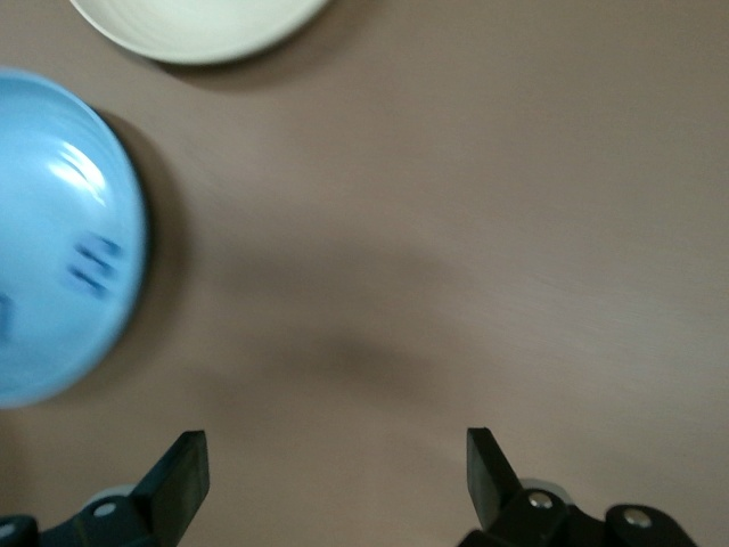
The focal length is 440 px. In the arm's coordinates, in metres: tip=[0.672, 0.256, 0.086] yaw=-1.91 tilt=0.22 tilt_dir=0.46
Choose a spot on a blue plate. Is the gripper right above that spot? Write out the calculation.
Blue plate: pixel (72, 202)
Going straight down, the gripper lands at: (371, 386)
Gap right in the image ~ -0.189 m
Gap up in the image ~ 0.112 m
Image right, in the arm's axes = (cos(yaw), sin(yaw)) = (cos(-1.91), sin(-1.91)) = (-0.333, -0.943)
Image up, in the arm's axes = (-sin(yaw), cos(yaw)) = (0.943, -0.333)
Move = gap right * image right + gap up * image up = -0.189 * (-0.333, -0.943) + 0.112 * (0.943, -0.333) = (0.169, 0.141) m
Target = tip + move = (0.672, 0.256) + (0.169, 0.141) = (0.841, 0.397) m
Length of the move = sqrt(0.169**2 + 0.141**2) = 0.220 m
Lined up (within 0.02 m)? 0.220 >= 0.02, so no
